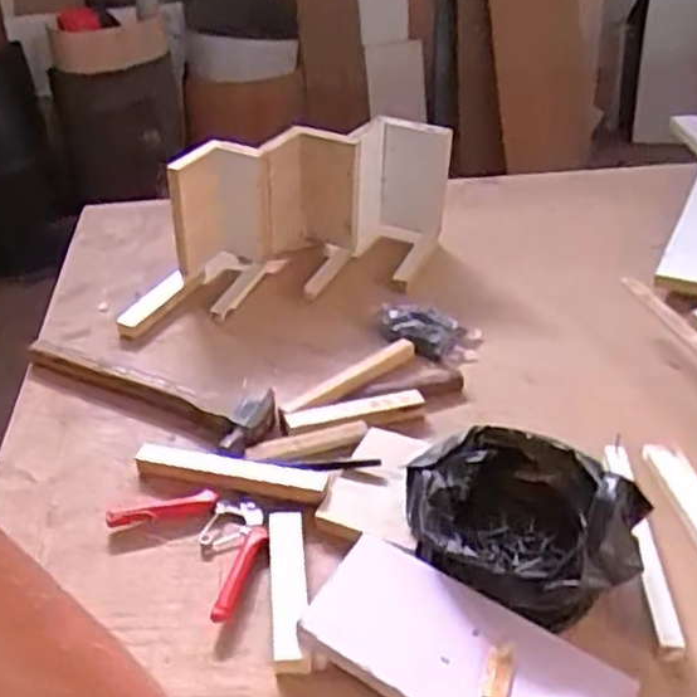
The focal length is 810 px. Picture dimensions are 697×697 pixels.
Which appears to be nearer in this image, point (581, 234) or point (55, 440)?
point (55, 440)

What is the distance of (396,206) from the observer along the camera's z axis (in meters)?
1.103

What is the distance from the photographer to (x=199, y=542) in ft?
2.255

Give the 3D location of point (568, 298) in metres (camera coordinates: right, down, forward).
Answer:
(0.248, -0.057, 0.941)

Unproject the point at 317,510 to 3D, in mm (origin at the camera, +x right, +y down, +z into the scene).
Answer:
(-27, 140, 699)

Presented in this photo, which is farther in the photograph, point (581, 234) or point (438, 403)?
point (581, 234)

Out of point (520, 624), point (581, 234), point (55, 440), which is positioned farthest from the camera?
point (581, 234)

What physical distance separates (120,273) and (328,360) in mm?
361

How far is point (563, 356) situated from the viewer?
901mm

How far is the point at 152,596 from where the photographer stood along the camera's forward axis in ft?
2.102

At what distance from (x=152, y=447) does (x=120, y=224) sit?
492mm

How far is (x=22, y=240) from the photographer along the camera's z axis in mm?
2181

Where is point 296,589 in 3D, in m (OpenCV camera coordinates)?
(-0.041, 0.188, 0.631)

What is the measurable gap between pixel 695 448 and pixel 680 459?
0.046m

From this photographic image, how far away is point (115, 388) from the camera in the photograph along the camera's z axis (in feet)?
2.747

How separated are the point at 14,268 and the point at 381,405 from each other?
1.712 m

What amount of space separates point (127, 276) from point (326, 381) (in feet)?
1.222

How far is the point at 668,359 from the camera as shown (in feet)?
2.808

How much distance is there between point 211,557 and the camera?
0.677 m

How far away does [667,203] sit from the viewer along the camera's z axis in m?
1.091

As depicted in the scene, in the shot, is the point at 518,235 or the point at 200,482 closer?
the point at 200,482

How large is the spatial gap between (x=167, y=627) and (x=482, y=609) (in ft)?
0.785

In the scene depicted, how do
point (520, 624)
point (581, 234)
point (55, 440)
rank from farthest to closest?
point (581, 234)
point (55, 440)
point (520, 624)
